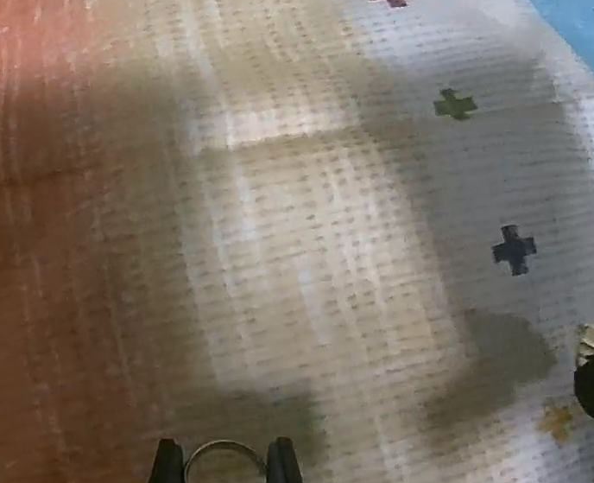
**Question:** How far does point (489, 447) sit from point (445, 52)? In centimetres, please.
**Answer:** about 14.1 cm

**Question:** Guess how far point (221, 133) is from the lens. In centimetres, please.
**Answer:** about 16.2 cm

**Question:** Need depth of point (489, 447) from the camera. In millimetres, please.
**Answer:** about 142 mm

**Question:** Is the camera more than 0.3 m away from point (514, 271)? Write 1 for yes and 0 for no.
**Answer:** 0

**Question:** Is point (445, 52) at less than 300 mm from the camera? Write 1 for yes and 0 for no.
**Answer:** 1

